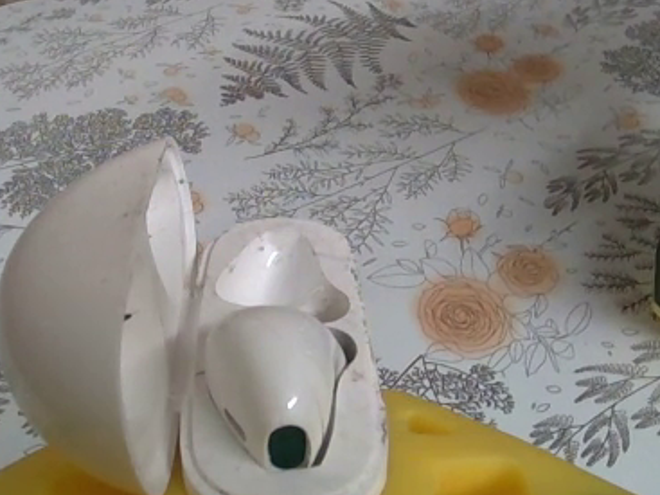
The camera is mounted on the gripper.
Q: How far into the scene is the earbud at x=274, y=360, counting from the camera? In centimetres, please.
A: The camera is 6.4 centimetres from the earbud at x=274, y=360.
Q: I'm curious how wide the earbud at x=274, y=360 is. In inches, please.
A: 0.5 inches
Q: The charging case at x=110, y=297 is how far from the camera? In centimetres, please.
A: Roughly 6.2 centimetres.
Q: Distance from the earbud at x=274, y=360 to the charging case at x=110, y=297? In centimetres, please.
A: Estimated: 1.6 centimetres.
